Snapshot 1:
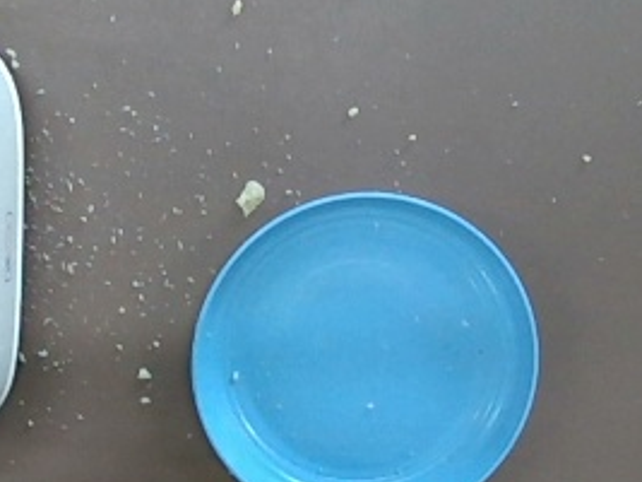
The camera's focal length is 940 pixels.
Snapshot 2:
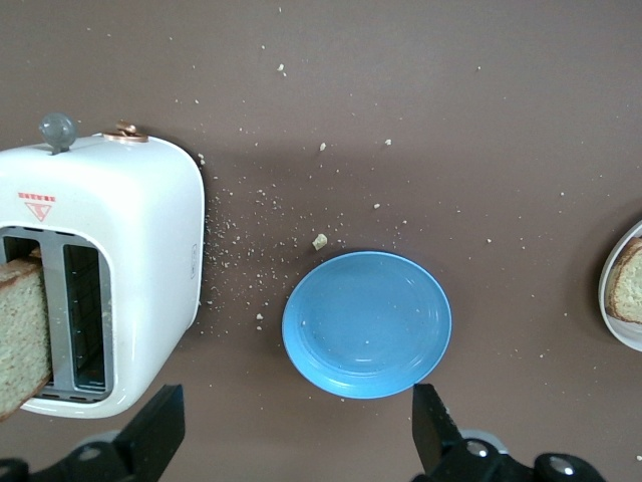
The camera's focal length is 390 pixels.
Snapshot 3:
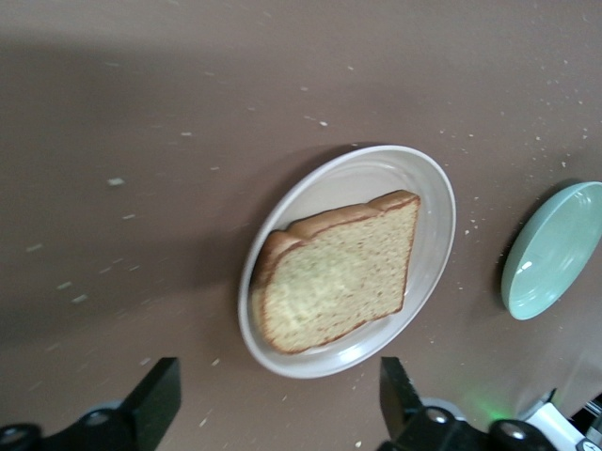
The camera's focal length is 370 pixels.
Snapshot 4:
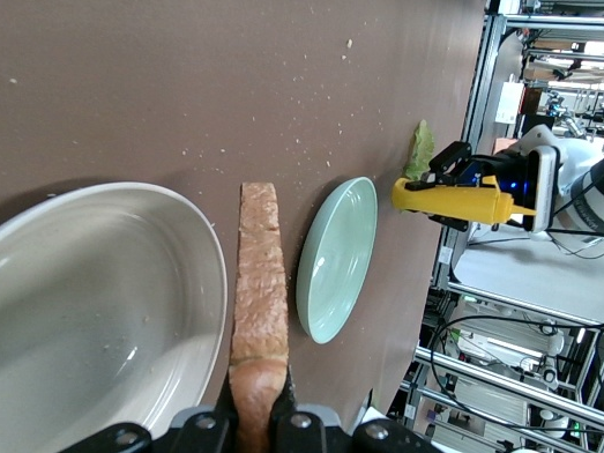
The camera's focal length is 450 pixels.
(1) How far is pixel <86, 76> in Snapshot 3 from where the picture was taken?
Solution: About 16.5 centimetres.
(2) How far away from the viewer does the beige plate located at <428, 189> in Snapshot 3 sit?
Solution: About 29.5 centimetres.
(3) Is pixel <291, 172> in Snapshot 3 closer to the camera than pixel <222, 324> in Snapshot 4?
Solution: Yes.
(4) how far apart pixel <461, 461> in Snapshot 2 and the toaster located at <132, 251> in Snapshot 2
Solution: About 25.9 centimetres.
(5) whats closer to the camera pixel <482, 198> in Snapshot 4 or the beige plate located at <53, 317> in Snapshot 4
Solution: The beige plate located at <53, 317> in Snapshot 4.
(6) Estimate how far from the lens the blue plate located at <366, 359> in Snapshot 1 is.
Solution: About 55.4 centimetres.
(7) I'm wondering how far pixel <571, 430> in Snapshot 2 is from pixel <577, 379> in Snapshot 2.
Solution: About 8.7 centimetres.
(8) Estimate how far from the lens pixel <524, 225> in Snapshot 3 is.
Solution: About 43.6 centimetres.
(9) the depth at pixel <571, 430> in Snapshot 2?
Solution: About 53.8 centimetres.
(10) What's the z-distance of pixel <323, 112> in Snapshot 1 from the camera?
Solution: About 54.3 centimetres.
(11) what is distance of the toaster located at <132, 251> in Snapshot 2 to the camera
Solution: About 28.3 centimetres.
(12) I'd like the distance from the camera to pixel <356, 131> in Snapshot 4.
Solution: About 53.5 centimetres.
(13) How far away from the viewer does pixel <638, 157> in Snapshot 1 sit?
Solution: About 56.2 centimetres.
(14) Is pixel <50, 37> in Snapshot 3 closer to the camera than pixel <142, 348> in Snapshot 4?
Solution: Yes.
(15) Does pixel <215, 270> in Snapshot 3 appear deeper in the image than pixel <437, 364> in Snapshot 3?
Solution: No.
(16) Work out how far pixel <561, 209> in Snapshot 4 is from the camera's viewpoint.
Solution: About 56.5 centimetres.
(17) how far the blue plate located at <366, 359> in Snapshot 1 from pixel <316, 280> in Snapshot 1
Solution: About 5.7 centimetres.
